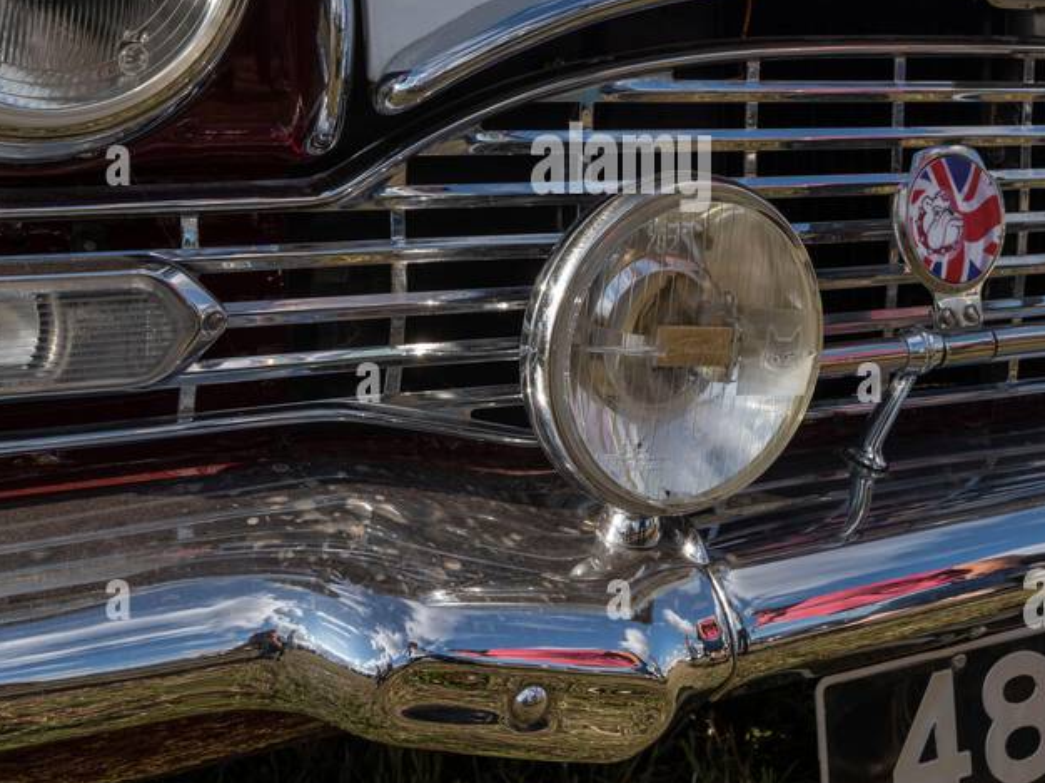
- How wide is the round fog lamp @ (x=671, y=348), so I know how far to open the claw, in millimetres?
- roughly 182 mm
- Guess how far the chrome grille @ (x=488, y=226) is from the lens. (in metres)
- roughly 1.300 m
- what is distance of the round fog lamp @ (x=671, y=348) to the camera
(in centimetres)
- roughly 120.4 cm
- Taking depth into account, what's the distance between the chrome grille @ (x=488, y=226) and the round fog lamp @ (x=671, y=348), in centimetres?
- roughly 17.2 cm
